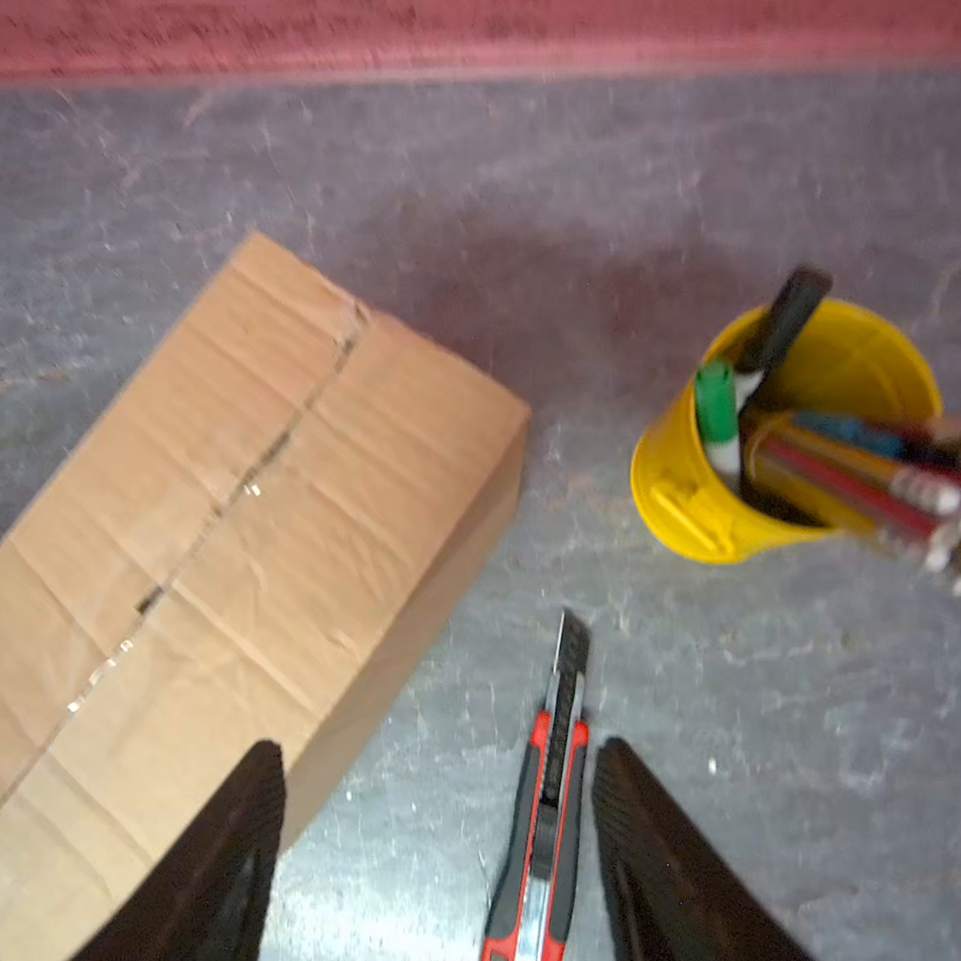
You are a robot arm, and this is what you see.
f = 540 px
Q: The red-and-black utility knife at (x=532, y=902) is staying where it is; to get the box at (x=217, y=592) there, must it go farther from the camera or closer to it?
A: farther
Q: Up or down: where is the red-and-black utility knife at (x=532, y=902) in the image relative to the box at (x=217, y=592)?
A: down
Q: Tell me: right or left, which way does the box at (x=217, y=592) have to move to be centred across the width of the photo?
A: right
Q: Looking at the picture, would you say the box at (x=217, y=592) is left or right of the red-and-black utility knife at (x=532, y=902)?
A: left
